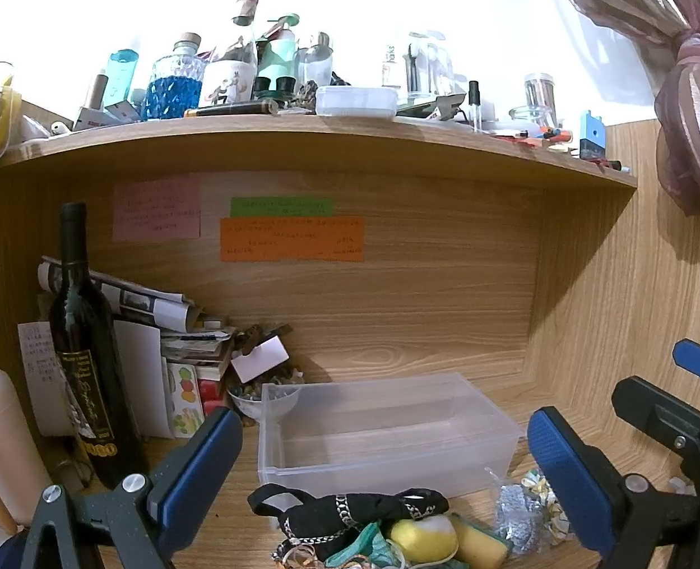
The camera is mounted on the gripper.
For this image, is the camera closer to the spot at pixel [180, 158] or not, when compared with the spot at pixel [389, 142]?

Nope

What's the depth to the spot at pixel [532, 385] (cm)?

54.2 centimetres, roughly.

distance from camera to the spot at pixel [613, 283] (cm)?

I'd estimate 38.0 centimetres.

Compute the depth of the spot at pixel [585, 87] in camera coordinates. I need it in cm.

Around 42.5 centimetres.

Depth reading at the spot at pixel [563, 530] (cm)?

The depth is 21.8 centimetres.

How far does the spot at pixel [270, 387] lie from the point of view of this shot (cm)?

Approximately 39.2 centimetres.

